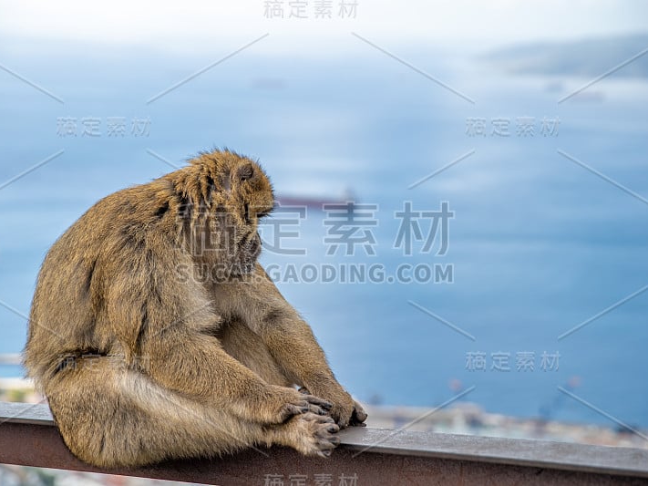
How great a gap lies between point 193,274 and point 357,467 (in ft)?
3.95

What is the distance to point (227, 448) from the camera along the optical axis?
10.9 ft

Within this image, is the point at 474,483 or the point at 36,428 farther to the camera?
the point at 36,428

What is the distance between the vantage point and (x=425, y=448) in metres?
2.78

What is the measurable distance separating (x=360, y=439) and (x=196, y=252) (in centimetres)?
122

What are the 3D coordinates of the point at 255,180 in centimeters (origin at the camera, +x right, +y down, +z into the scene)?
(-34, -30, 374)

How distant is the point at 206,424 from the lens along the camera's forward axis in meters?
3.35

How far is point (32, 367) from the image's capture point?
370cm

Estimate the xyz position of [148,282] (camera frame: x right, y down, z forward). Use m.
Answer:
(-0.79, 0.18, 3.42)

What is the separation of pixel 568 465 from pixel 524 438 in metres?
0.35

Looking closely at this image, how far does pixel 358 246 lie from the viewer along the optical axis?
5.21m

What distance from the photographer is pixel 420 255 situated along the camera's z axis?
21.3ft

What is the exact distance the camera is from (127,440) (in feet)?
11.1

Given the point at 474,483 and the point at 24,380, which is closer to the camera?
the point at 474,483

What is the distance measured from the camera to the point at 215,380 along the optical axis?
3377 millimetres

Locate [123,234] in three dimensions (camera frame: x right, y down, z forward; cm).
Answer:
(-93, -4, 352)

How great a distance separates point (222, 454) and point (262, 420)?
0.23 m

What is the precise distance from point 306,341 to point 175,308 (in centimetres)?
78

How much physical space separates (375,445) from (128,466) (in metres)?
1.23

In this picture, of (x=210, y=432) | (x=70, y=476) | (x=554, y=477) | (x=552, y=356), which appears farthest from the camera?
(x=70, y=476)

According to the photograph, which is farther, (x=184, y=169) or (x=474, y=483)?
(x=184, y=169)

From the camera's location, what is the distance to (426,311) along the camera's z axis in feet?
21.2

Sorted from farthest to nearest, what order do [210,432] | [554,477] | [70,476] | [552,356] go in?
1. [70,476]
2. [552,356]
3. [210,432]
4. [554,477]
